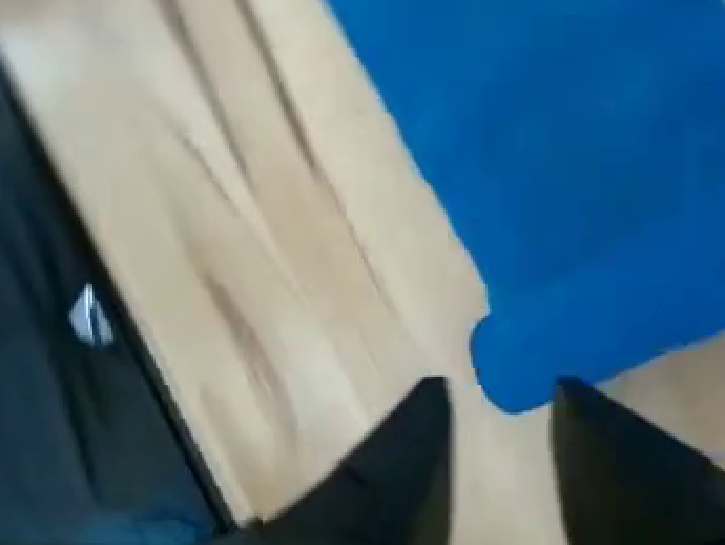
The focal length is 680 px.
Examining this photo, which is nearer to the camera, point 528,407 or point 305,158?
point 528,407

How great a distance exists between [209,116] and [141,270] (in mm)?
80

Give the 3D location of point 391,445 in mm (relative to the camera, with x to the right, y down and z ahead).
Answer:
(4, 19, 76)

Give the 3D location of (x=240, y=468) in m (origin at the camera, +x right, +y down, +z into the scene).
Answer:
(-0.051, 0.085, 0.299)

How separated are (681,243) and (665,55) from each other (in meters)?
0.05

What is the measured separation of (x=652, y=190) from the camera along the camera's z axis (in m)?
0.18

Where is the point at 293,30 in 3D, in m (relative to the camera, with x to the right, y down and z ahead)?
(-0.023, -0.083, 0.237)

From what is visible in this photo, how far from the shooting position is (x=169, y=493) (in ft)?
1.09

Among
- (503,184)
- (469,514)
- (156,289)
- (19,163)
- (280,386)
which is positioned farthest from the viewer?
(19,163)

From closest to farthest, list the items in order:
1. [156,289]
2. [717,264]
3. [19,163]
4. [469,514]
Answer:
[717,264], [469,514], [156,289], [19,163]

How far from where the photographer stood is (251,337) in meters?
0.28

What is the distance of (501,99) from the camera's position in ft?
0.66

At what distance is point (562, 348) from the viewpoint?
0.668 feet

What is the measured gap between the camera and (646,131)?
7.02 inches

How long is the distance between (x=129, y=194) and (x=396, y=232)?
13.2cm

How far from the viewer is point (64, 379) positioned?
1.182 feet

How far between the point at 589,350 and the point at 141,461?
0.23 metres

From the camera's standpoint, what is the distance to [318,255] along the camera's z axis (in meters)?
0.25

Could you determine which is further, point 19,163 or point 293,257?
point 19,163

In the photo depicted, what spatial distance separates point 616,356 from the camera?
194mm

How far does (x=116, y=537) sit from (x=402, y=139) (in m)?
0.27

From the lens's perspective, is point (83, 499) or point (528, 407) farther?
point (83, 499)

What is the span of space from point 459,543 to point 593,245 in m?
0.12
